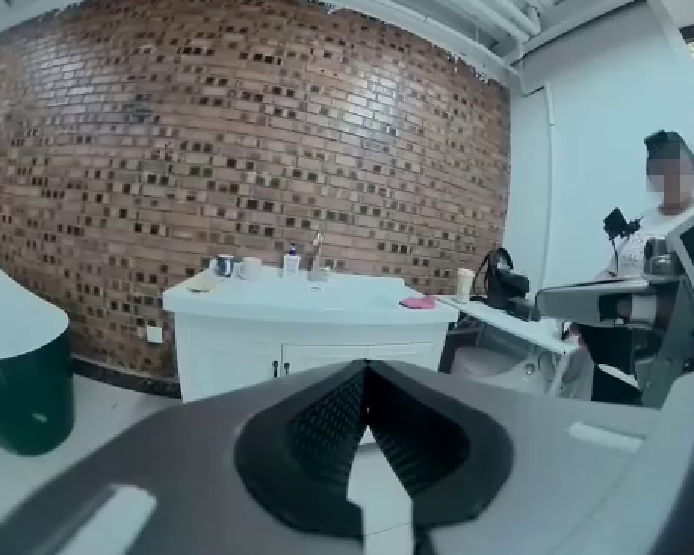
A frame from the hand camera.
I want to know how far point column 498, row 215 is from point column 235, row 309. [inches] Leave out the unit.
70.5
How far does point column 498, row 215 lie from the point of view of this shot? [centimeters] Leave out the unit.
148.2
